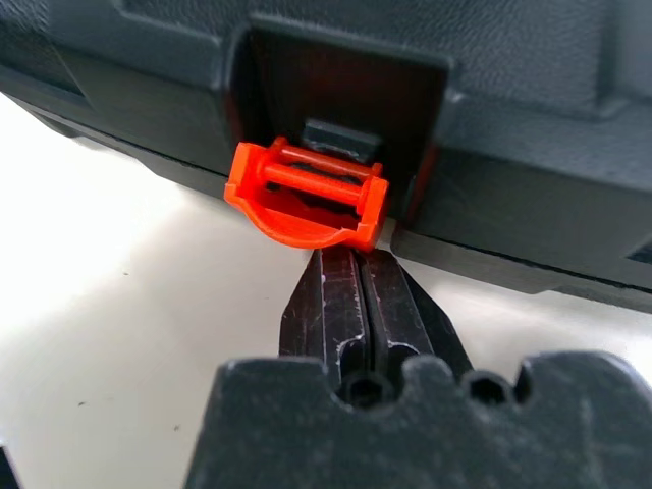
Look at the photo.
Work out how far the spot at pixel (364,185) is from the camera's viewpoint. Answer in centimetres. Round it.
Roughly 7 cm.
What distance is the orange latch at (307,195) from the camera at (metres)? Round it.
About 0.07 m from the camera.
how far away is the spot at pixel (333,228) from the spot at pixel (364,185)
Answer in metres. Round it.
Just about 0.01 m.
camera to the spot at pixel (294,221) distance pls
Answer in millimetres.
73 mm from the camera.
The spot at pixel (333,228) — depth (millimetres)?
Its depth is about 72 mm.
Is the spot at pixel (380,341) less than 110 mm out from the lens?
yep
